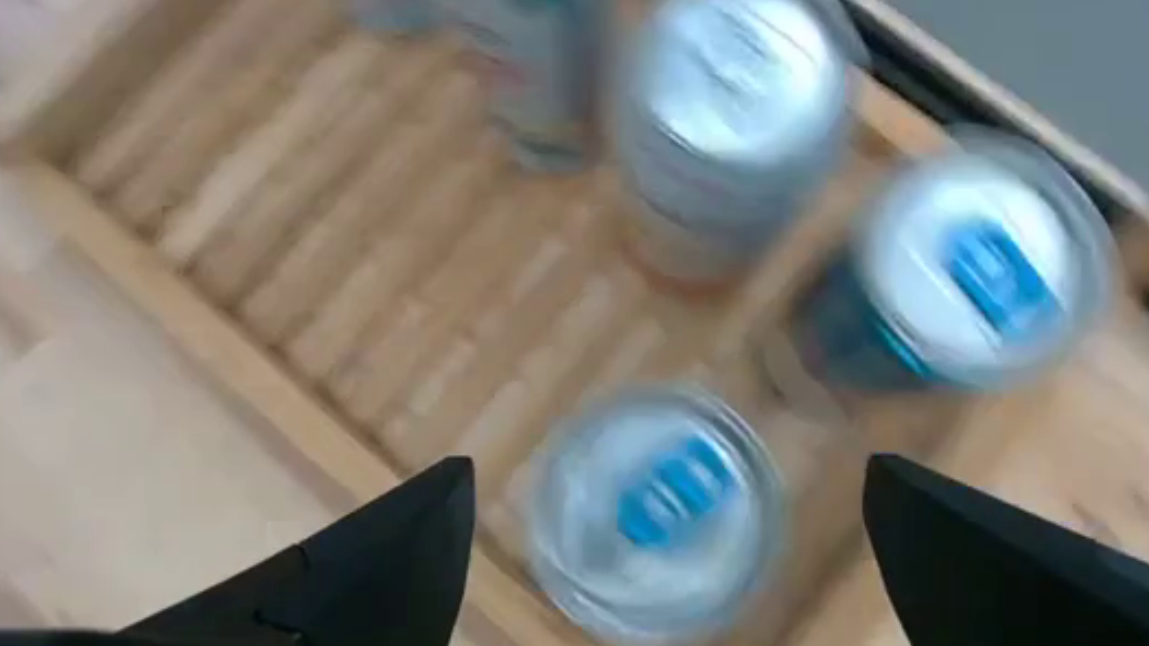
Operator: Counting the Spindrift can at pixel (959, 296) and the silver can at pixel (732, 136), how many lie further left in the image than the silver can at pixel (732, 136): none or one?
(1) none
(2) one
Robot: 1
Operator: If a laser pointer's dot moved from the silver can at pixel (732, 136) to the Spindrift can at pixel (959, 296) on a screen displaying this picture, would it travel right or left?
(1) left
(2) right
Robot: 2
